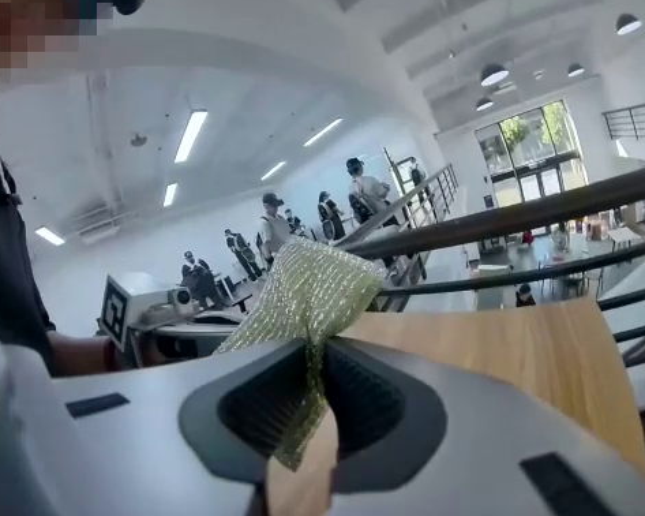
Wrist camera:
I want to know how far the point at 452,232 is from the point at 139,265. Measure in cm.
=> 585.2 centimeters
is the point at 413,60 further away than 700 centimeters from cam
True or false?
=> false
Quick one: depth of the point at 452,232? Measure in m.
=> 0.573 meters
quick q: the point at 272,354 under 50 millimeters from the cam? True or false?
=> false
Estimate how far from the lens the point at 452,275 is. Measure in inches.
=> 78.7 inches
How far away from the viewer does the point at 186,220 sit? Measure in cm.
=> 486.6 centimeters
